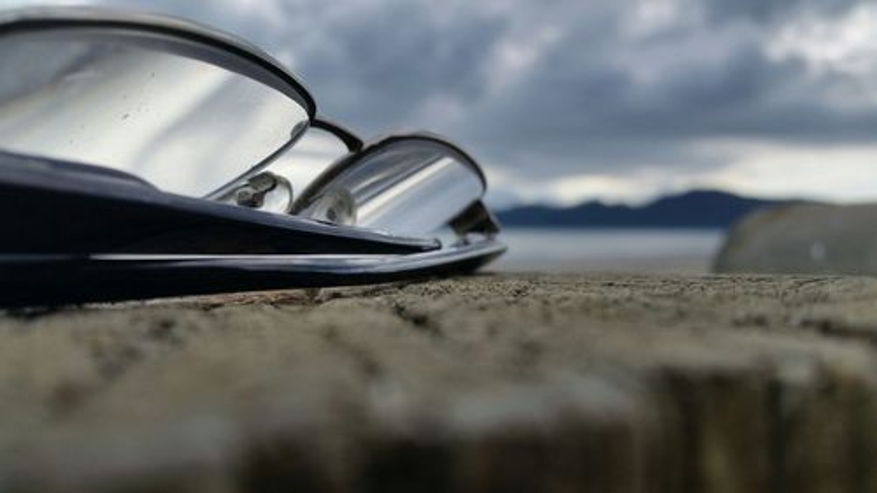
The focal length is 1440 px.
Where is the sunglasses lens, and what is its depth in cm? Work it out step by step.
Pixel: (395, 188)
Opposite edges: (297, 202), (481, 178)
Size in the image = sqrt((481 - 297)**2 + (202 - 178)**2) = 186 px
Real size ~ 4.3 cm
Depth = focal length * real size / size in the image = 1440 * 4.3 / 186 = 33.3 cm
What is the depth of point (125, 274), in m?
0.228
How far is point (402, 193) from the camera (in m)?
0.334
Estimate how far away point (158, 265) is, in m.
0.231
